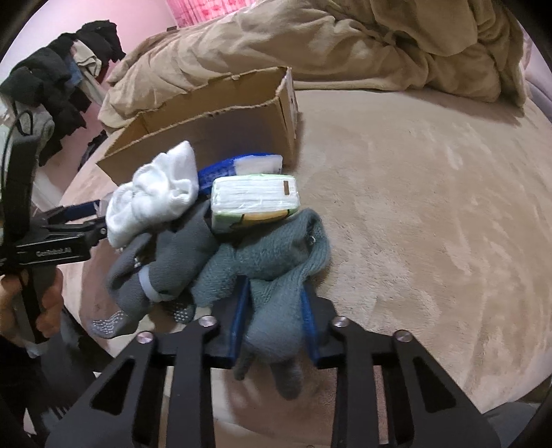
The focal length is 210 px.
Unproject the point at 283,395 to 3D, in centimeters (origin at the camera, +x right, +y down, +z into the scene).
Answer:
(0.6, 10.6, 10.2)

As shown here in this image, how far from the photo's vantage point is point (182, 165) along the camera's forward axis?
0.129 meters

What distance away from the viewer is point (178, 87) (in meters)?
0.372

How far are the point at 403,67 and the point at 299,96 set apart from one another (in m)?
0.207

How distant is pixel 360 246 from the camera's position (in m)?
0.140

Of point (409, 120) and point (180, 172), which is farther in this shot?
point (409, 120)

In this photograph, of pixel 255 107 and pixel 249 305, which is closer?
pixel 249 305

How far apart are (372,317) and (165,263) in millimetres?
132

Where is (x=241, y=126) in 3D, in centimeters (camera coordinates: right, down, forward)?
(-2.5, -8.0, 15.5)

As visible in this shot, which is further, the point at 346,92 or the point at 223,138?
the point at 346,92

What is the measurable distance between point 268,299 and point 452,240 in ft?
0.468

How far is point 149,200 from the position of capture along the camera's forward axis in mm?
120

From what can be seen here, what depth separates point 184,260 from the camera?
0.394 ft

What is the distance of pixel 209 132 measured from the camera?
0.533ft

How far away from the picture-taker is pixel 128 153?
0.188 metres

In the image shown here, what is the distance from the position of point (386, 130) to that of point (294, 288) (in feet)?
0.691

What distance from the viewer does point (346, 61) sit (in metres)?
0.256

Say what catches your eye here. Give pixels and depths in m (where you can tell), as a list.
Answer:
- green tissue pack [255,200]: 0.108 m
- grey grip sock [166,269]: 0.117 m
- white sock [155,196]: 0.119 m
- blue tissue pack [242,165]
- teal-grey knitted sock [273,269]: 0.114 m
